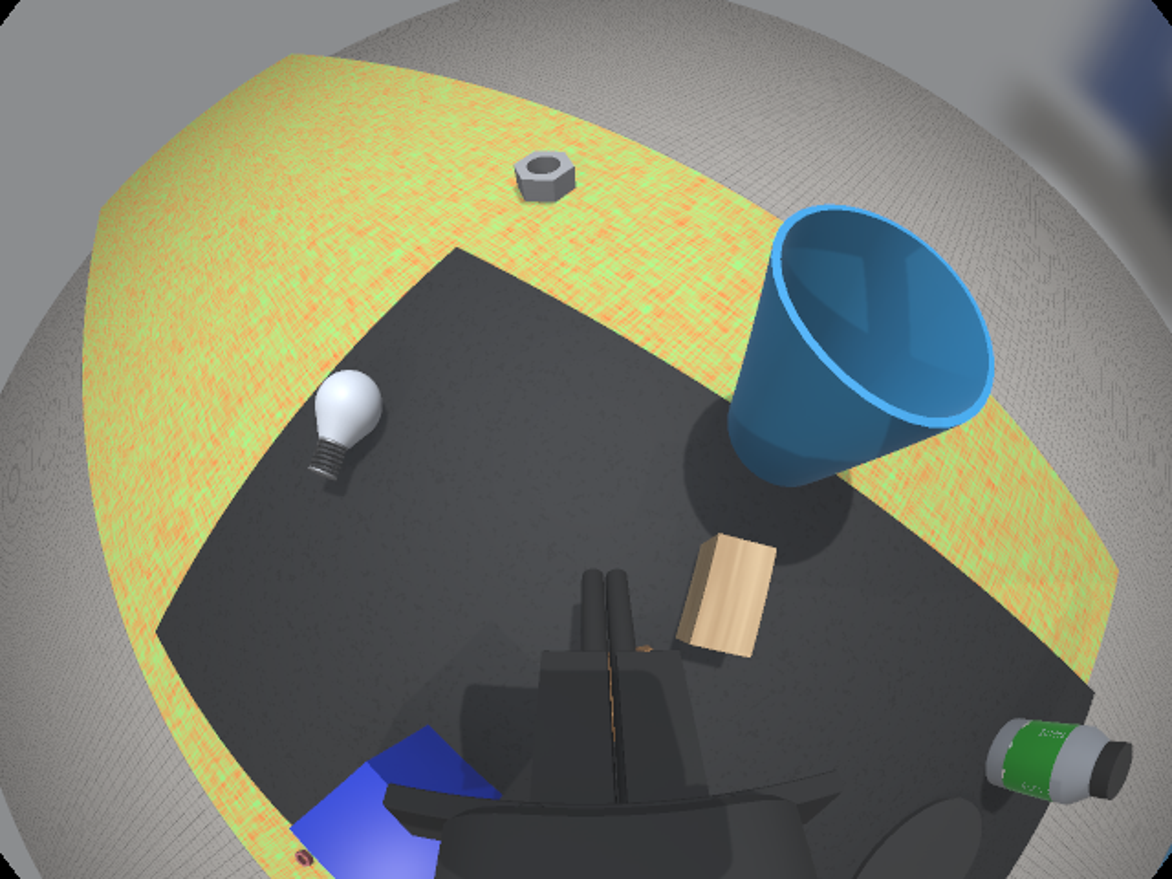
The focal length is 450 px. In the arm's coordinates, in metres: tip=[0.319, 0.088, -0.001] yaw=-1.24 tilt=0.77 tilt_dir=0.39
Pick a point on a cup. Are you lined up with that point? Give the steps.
Cup: at (870, 332)
Where the gripper would land if lowered straight down: (603, 586)
Gap right in the image ≈ 0.120 m
Gap up in the image ≈ 0.098 m
Image right, in the arm's axes = (cos(yaw), sin(yaw)) = (cos(-1.24), sin(-1.24)) = (0.325, -0.946)
Image up, in the arm's axes = (-sin(yaw), cos(yaw)) = (0.946, 0.325)
Move = gap right × image right + gap up × image up = 0.120 × (0.325, -0.946) + 0.098 × (0.946, 0.325) = (0.132, -0.082) m
Goal = tip + move = (0.319, 0.088) + (0.132, -0.082) = (0.451, 0.006) m
Length of the move = √(0.132² + (-0.082)²) = 0.155 m
Lined up (within 0.02 m)? 0.155 ≥ 0.02, so no
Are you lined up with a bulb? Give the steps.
Bulb: at (343, 418)
Where the gripper would land if lowered straight down: (603, 586)
Gap right in the image ≈ -0.124 m
Gap up in the image ≈ 0.070 m
Image right, in the arm's axes = (cos(yaw), sin(yaw)) = (cos(-1.24), sin(-1.24)) = (0.325, -0.946)
Image up, in the arm's axes = (-sin(yaw), cos(yaw)) = (0.946, 0.325)
Move = gap right × image right + gap up × image up = -0.124 × (0.325, -0.946) + 0.070 × (0.946, 0.325) = (0.026, 0.140) m
Goal = tip + move = (0.319, 0.088) + (0.026, 0.140) = (0.345, 0.228) m
Length of the move = √(0.026² + 0.140²) = 0.142 m
Lined up (within 0.02 m)? 0.142 ≥ 0.02, so no
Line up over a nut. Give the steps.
Nut: at (544, 184)
Where the gripper would land if lowered straight down: (603, 586)
Gap right in the image ≈ -0.038 m
Gap up in the image ≈ 0.251 m
Image right, in the arm's axes = (cos(yaw), sin(yaw)) = (cos(-1.24), sin(-1.24)) = (0.325, -0.946)
Image up, in the arm's axes = (-sin(yaw), cos(yaw)) = (0.946, 0.325)
Move = gap right × image right + gap up × image up = -0.038 × (0.325, -0.946) + 0.251 × (0.946, 0.325) = (0.225, 0.118) m
Goal = tip + move = (0.319, 0.088) + (0.225, 0.118) = (0.544, 0.206) m
Length of the move = √(0.225² + 0.118²) = 0.254 m
Lined up to begin with (within 0.02 m)? 0.254 ≥ 0.02, so no
